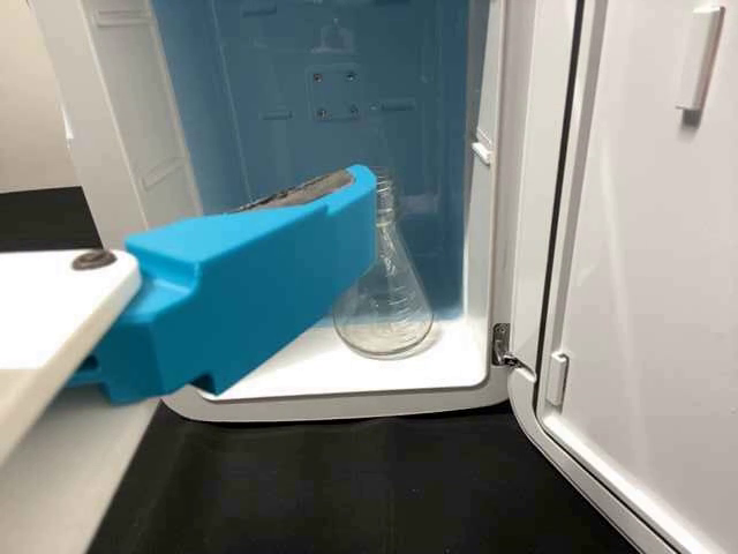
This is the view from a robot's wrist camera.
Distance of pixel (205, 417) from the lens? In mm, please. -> It's about 375 millimetres away.
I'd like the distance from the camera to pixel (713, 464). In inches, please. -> That's 8.7 inches.
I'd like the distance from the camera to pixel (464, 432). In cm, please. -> 34.9 centimetres, roughly.
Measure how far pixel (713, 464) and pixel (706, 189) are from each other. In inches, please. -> Looks like 4.7 inches.
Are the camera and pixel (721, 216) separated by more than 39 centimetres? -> nope
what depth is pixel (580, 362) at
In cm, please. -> Pixel (580, 362) sits about 27.9 centimetres away.
